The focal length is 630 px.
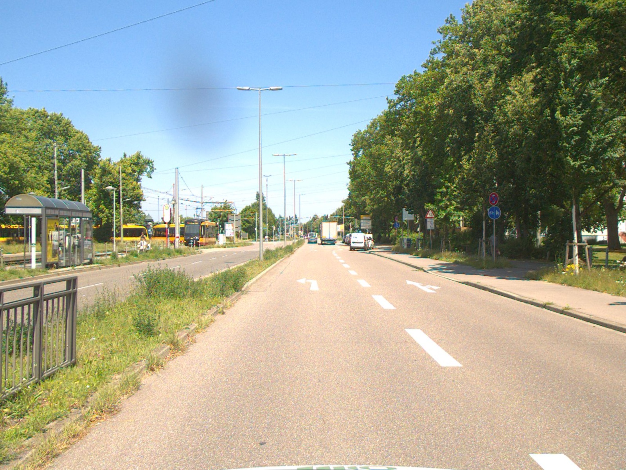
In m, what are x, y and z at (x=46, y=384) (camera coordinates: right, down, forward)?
(-2.41, 1.28, 5.72)

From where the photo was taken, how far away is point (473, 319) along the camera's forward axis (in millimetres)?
11837

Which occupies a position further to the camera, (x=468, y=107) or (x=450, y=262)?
(x=468, y=107)

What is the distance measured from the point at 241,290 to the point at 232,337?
6747mm

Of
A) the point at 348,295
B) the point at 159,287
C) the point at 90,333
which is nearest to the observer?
the point at 90,333

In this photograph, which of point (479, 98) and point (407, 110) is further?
point (407, 110)

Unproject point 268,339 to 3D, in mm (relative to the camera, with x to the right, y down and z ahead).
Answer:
(-662, 1471, 9362)

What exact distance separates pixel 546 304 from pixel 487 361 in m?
7.07

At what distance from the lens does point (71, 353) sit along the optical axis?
645 cm

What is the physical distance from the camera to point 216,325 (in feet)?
35.2

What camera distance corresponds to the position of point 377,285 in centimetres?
1987

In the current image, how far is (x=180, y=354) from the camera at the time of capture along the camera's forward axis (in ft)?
26.4

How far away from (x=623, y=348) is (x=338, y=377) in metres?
4.59

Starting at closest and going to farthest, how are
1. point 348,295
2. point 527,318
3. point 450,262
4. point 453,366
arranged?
point 453,366
point 527,318
point 348,295
point 450,262

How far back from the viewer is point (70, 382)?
5.91m

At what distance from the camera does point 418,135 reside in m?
57.4

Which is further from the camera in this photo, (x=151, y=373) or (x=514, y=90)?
(x=514, y=90)

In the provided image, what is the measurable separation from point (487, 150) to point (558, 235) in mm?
6010

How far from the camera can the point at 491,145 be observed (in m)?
35.4

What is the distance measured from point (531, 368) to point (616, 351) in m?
2.02

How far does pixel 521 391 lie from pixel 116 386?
3.94 meters

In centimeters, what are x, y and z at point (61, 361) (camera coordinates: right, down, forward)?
(-260, 124, 653)

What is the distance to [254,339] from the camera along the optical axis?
931 centimetres
